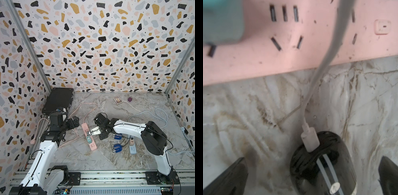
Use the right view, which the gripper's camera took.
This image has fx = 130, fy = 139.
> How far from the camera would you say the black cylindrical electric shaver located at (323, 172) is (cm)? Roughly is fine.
10 cm
